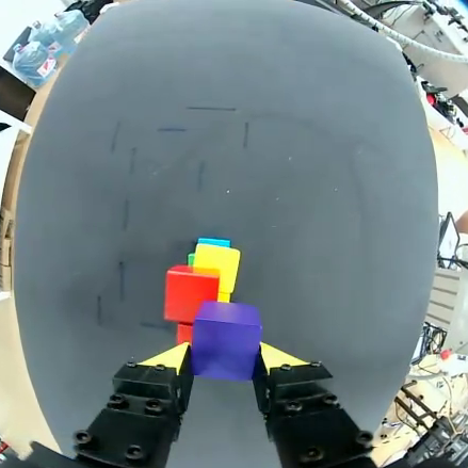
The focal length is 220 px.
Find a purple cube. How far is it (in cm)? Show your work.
Pixel: (225, 336)
Edges: (191, 337), (259, 344)
Span in pixels = √((259 − 191)² + (344 − 337)²) = 68 px
Real span ≈ 3.1 cm
Depth = focal length × real span / span in pixels = 220 × 3.1 / 68 = 10.0 cm
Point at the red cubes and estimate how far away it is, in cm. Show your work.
Pixel: (192, 293)
Edges: (187, 326), (193, 268)
Span in pixels = √((193 − 187)² + (326 − 268)²) = 58 px
Real span ≈ 3.5 cm
Depth = focal length × real span / span in pixels = 220 × 3.5 / 58 = 13.3 cm
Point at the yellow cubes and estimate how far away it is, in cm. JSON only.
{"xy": [220, 264], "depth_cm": 15.4}
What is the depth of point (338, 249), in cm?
24.1
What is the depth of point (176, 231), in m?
0.24
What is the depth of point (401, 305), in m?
0.25
